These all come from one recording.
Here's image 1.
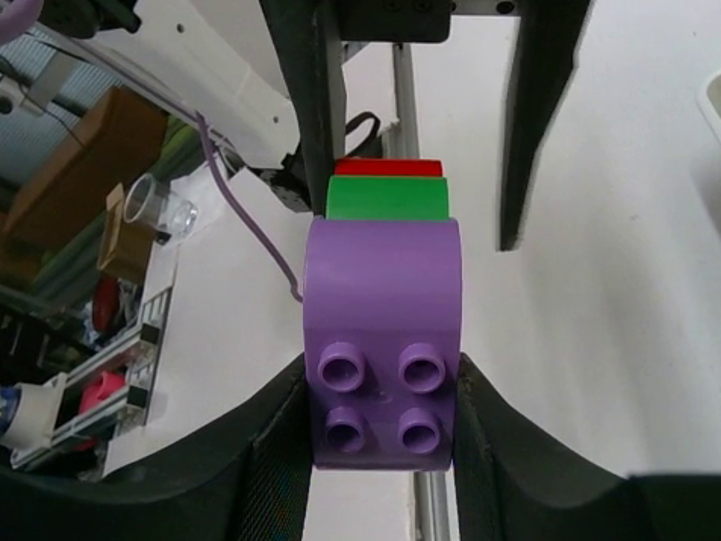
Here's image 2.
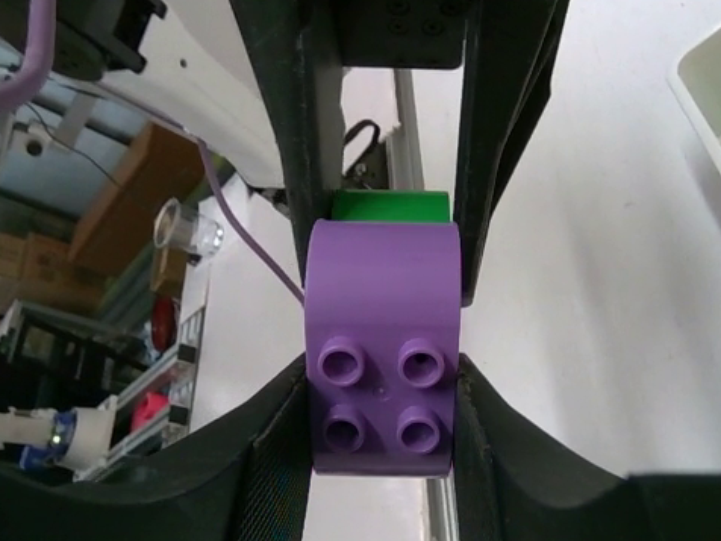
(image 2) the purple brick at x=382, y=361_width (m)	0.031
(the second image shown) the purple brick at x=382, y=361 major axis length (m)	0.057
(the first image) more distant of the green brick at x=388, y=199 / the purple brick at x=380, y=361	green brick
